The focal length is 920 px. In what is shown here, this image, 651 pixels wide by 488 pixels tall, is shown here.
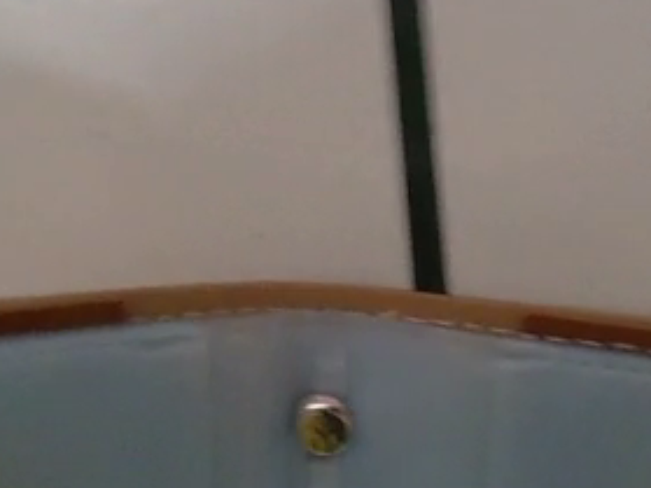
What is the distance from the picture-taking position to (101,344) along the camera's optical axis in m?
0.10

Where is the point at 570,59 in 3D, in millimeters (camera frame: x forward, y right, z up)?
(88, 23, 17)

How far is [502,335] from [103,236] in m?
0.05

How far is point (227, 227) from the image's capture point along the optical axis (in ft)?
0.34

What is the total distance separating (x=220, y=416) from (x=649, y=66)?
0.06m

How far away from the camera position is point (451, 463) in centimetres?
9.5

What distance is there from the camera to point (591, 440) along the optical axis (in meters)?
0.09

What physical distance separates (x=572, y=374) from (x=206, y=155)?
0.150 ft

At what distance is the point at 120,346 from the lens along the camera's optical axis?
0.10 metres

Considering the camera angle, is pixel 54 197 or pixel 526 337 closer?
pixel 526 337

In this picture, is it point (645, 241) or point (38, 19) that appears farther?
point (38, 19)

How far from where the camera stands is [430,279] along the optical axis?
3.76 inches

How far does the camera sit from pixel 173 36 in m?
0.10

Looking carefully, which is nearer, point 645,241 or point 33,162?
point 645,241

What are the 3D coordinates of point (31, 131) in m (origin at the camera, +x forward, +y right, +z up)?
(0.112, -0.035, 0.013)

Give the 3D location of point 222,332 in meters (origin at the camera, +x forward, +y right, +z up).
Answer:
(0.100, -0.011, -0.010)

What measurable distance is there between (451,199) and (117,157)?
40 mm

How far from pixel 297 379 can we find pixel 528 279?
0.03 m

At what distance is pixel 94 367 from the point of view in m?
0.10

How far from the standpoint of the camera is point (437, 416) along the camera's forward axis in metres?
0.10

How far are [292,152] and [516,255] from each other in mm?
26
